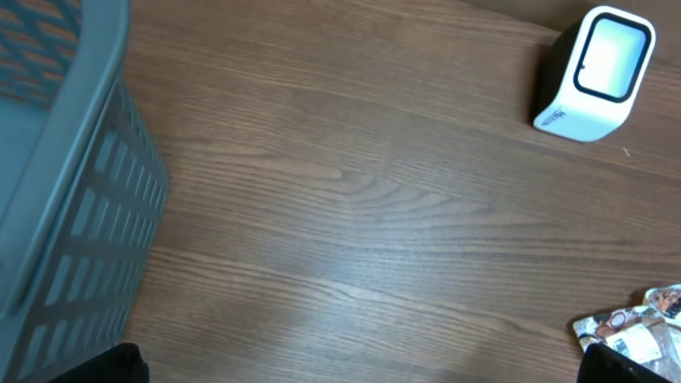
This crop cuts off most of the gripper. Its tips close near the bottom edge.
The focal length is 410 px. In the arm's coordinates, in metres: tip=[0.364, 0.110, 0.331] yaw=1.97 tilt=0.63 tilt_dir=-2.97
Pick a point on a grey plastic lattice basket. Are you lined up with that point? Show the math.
Grey plastic lattice basket: pixel (56, 175)
Spot straight below the gripper: (289, 306)
Error right in the picture ≈ -0.103 m
Error up in the picture ≈ 0.061 m
Picture right, in the arm's axes = (cos(yaw), sin(yaw)) = (cos(1.97), sin(1.97)) = (-0.389, 0.921)
Picture up, in the arm's axes = (-sin(yaw), cos(yaw)) = (-0.921, -0.389)
Move = error right × picture right + error up × picture up = -0.103 × (-0.389, 0.921) + 0.061 × (-0.921, -0.389) = (-0.016, -0.119) m
Target = tip + move = (0.364, 0.110) + (-0.016, -0.119) = (0.348, -0.009) m
Distance to move = √((-0.016)² + (-0.119)²) = 0.120 m
Lined up (within 0.02 m)? 0.120 ≥ 0.02, so no
